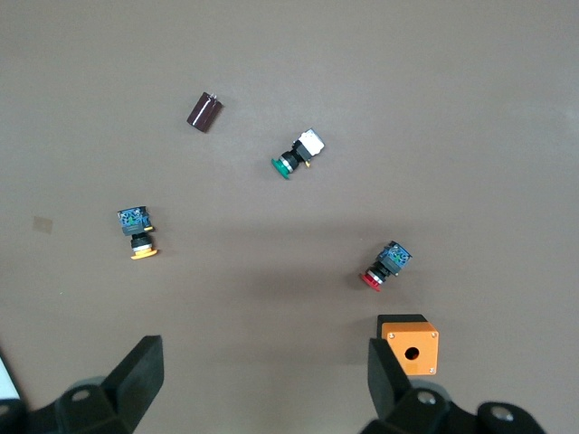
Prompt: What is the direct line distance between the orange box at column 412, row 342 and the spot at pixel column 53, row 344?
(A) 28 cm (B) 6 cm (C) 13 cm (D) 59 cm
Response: D

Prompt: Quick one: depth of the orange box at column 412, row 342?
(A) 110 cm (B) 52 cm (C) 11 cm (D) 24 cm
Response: B

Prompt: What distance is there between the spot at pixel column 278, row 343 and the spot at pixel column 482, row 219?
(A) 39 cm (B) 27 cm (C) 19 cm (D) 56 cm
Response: A

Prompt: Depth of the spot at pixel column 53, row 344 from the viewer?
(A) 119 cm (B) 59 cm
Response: B

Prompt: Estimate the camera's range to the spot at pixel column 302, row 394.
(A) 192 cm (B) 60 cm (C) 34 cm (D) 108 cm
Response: B

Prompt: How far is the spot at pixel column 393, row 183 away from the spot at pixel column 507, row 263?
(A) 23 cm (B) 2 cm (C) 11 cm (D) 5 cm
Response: A

